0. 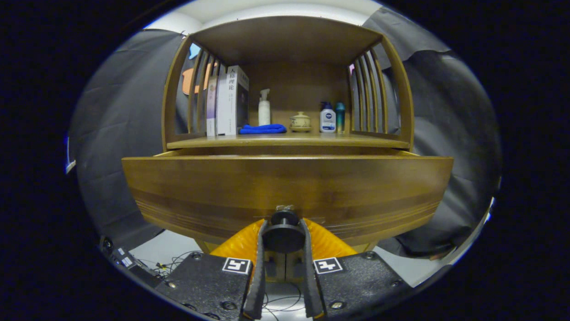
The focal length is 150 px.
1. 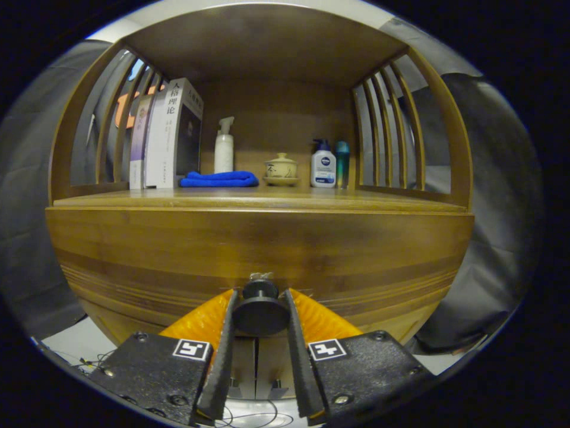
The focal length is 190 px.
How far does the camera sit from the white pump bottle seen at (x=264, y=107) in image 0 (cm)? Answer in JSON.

{"estimate_cm": 52}

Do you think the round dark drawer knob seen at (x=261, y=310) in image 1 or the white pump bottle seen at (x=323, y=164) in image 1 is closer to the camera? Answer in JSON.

{"estimate": "round dark drawer knob"}

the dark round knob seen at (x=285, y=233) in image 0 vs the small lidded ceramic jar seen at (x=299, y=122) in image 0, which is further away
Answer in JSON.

{"estimate": "small lidded ceramic jar"}

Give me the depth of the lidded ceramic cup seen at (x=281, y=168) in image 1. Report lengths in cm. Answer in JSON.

{"estimate_cm": 40}

